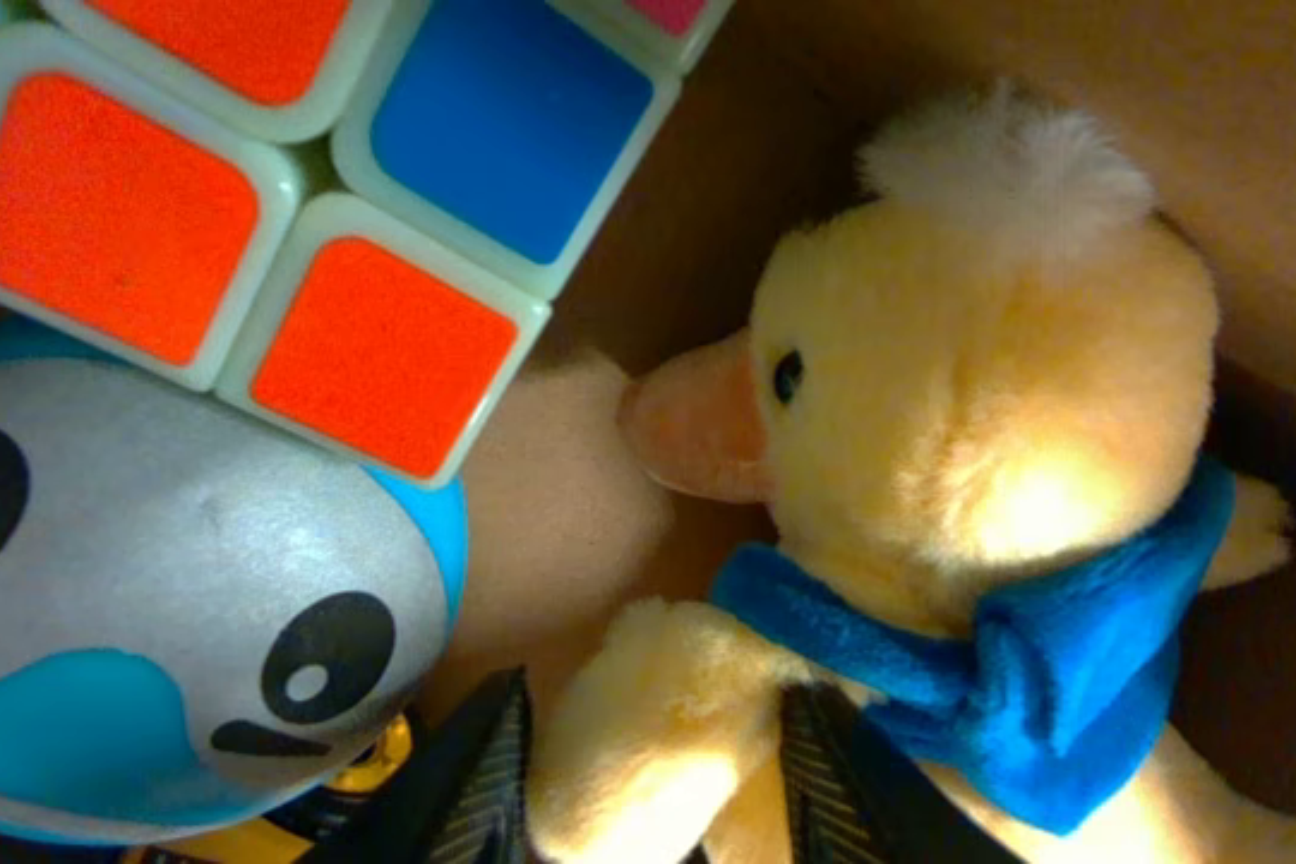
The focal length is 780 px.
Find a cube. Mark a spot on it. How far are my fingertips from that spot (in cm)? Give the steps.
Where the fingertips would meet: at (654, 710), depth ≈ 9.5 cm
Cube: at (390, 332), depth ≈ 5.7 cm
Ahead = object depth - fingertip depth = 5.7 - 9.5 = -3.8 cm
Right of the fingertips ≈ -1.9 cm
Down from the fingertips ≈ -4.1 cm
Total distance = sqrt(ahead^2 + right^2 + down^2) = sqrt((-3.8)^2 + (-1.9)^2 + (-4.1)^2) = 5.9 cm
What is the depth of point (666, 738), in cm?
8.5
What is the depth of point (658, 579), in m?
0.138
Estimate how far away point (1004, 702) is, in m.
0.074
